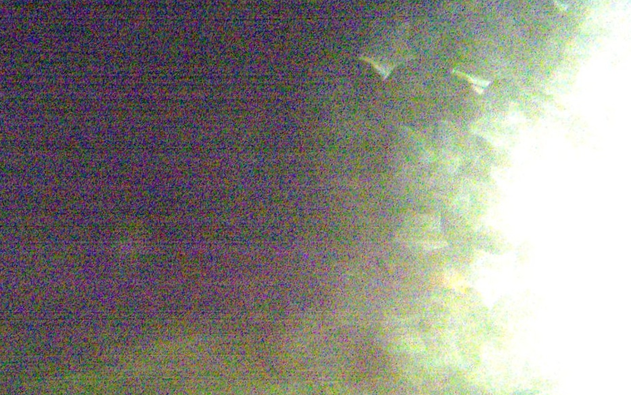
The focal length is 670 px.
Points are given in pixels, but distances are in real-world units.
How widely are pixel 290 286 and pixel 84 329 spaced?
2562mm

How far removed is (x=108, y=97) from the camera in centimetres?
696

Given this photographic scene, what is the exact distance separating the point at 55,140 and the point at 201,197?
1.55 m

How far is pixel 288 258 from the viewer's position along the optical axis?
6866 mm

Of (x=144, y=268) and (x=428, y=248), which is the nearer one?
(x=144, y=268)

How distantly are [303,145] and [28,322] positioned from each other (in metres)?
5.69

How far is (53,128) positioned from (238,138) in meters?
2.45

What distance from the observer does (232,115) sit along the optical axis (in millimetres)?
7987

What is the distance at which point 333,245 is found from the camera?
7170 millimetres

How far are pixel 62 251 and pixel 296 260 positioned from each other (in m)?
2.71

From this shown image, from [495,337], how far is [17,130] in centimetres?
575

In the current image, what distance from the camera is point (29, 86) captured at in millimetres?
6132

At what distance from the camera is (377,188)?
8742 millimetres

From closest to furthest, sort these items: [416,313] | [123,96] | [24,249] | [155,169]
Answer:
[24,249], [155,169], [123,96], [416,313]

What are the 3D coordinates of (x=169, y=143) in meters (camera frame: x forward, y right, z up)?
(7.46, -1.63, 0.60)

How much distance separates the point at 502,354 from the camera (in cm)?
784

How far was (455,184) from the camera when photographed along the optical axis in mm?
10945

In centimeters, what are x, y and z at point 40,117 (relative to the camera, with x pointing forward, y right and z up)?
(622, -266, 77)

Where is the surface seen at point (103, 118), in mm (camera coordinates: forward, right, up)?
(6782, -2199, 807)

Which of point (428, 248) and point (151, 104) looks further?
point (428, 248)

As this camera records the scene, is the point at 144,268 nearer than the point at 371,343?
Yes

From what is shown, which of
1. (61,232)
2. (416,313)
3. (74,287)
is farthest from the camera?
(416,313)

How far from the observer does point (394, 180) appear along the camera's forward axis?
9.75 m
